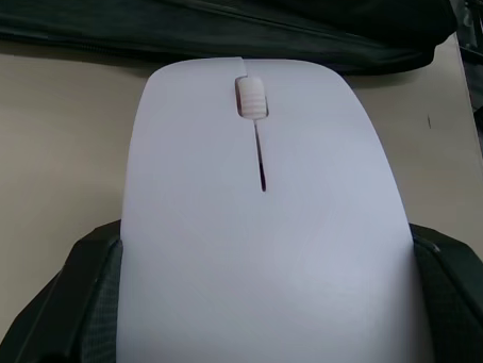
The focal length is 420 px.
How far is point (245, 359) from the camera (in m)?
0.068
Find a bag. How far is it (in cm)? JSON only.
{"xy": [351, 2], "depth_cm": 23.3}
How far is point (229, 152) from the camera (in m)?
0.088
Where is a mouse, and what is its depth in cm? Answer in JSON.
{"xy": [273, 324], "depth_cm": 7.0}
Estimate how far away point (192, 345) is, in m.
0.069
